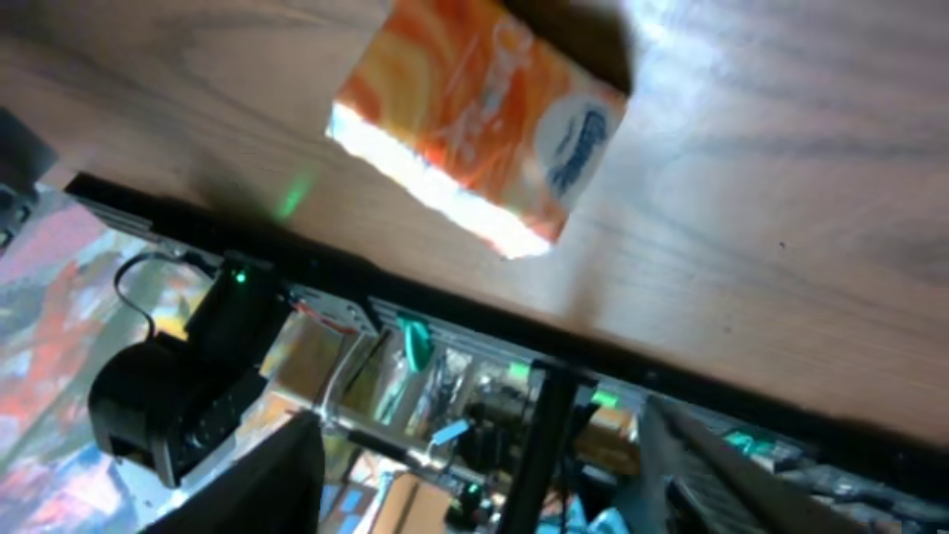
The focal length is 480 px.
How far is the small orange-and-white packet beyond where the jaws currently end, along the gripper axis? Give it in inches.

1.9

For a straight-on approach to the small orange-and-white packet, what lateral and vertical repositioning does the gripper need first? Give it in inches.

right 0.0, up 2.1

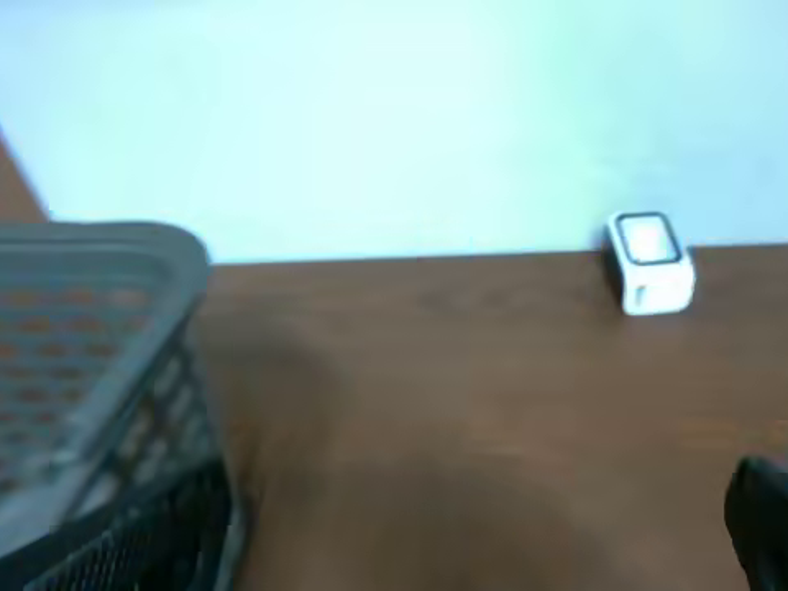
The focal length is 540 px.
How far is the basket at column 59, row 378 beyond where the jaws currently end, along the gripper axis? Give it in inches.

9.1

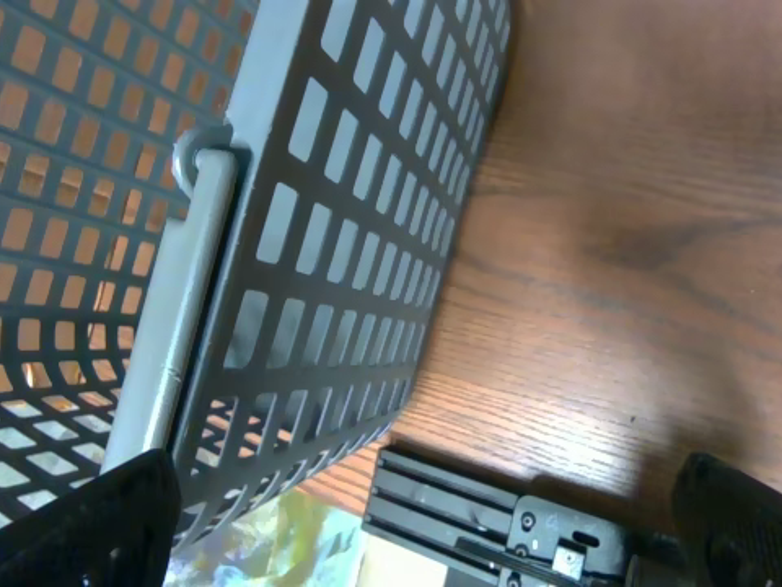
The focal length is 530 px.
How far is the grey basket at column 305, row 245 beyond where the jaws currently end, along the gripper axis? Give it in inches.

3.8

